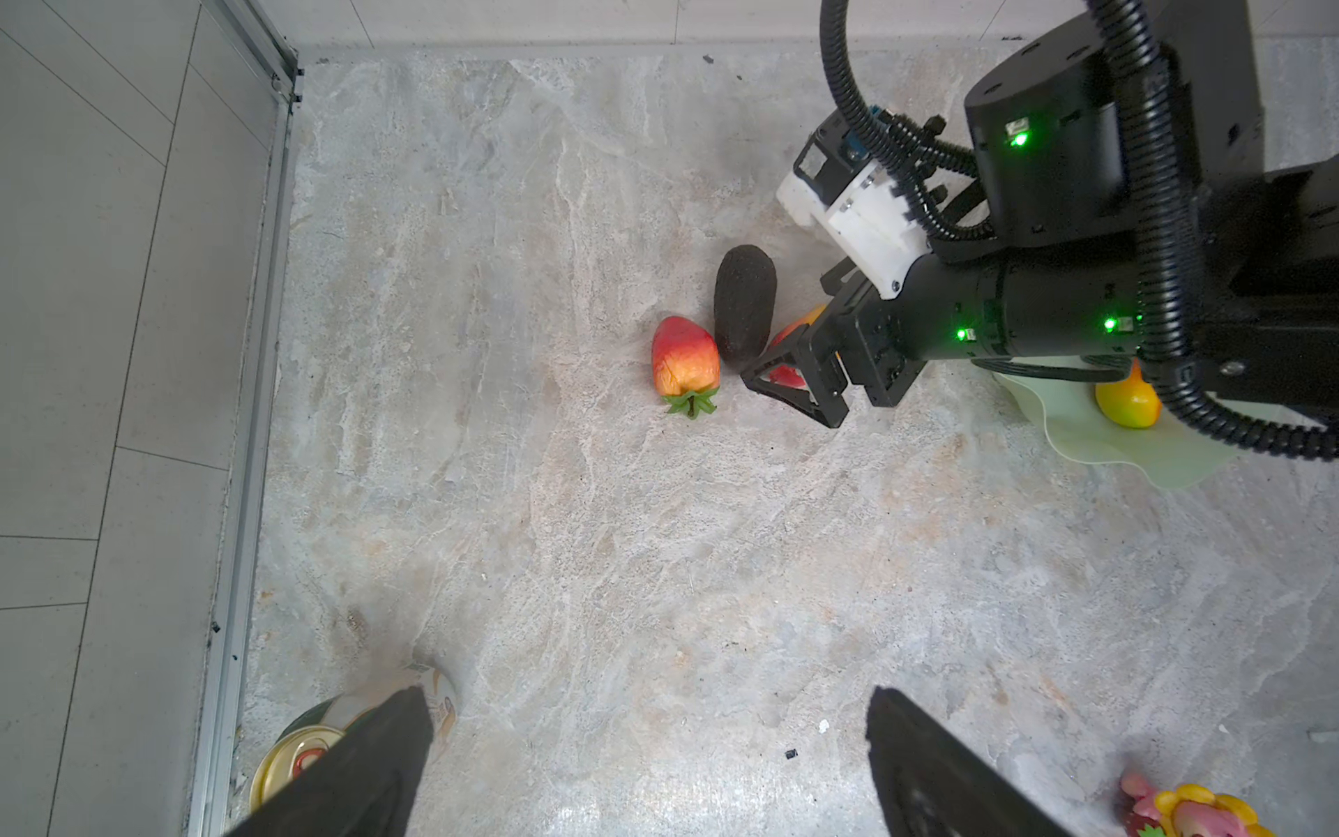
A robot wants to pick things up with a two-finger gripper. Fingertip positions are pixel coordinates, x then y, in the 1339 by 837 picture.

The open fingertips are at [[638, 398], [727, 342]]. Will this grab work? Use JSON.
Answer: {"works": false, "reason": "blocked"}

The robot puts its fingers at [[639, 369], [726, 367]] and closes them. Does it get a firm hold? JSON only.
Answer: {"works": true}

